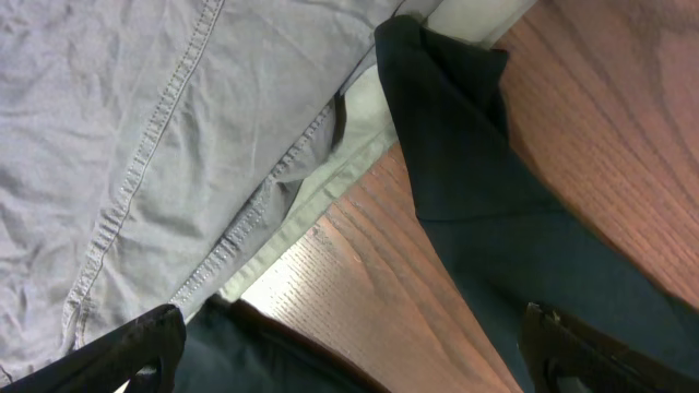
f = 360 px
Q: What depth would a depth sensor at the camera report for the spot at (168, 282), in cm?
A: Approximately 23.8 cm
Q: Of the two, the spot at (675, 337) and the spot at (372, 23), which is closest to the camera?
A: The spot at (372, 23)
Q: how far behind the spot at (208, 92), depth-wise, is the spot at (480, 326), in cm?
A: Approximately 3.9 cm
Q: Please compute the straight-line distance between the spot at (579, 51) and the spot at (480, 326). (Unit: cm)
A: Approximately 19.9 cm
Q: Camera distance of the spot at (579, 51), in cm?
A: Approximately 23.0 cm
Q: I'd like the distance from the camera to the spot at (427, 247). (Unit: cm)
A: Approximately 25.1 cm
